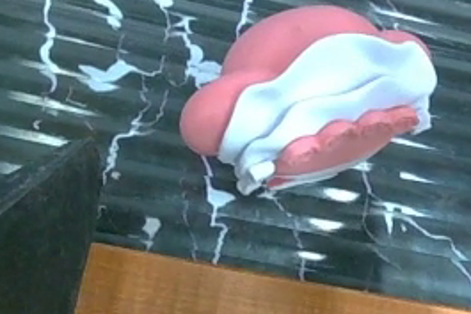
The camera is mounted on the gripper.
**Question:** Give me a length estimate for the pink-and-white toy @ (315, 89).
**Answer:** 5.3cm

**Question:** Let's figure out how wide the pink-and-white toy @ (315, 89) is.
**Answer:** 3.7cm

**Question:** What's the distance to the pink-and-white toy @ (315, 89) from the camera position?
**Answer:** 13.7cm

